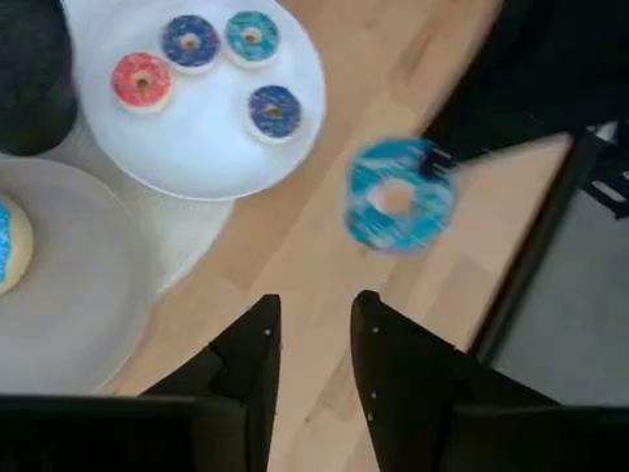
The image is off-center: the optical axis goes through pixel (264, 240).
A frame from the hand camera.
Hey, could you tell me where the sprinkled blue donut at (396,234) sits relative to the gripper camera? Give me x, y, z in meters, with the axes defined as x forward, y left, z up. (0.170, -0.053, 0.003)
